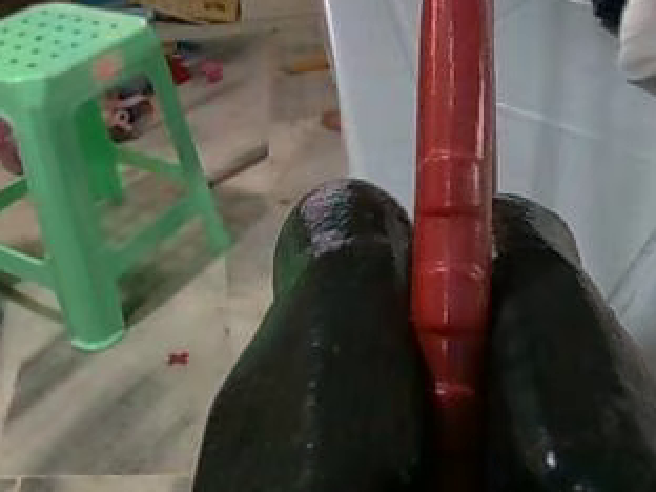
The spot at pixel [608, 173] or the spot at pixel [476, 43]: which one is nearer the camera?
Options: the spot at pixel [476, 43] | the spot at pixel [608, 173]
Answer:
the spot at pixel [476, 43]
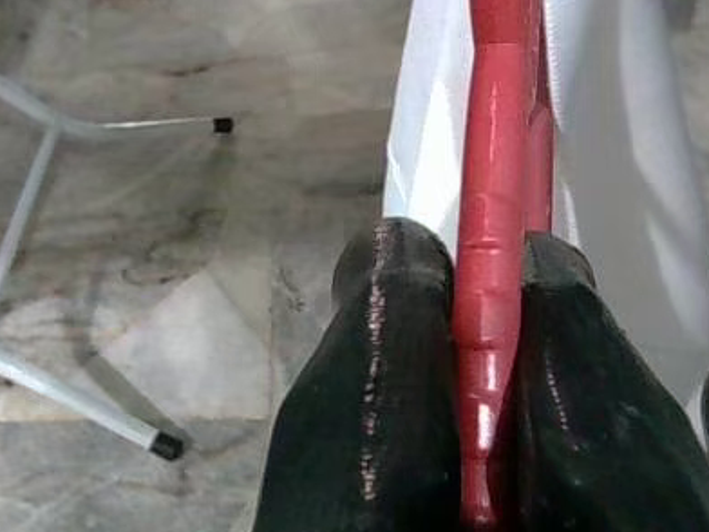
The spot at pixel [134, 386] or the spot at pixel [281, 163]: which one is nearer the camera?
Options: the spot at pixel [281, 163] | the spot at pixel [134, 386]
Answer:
the spot at pixel [134, 386]
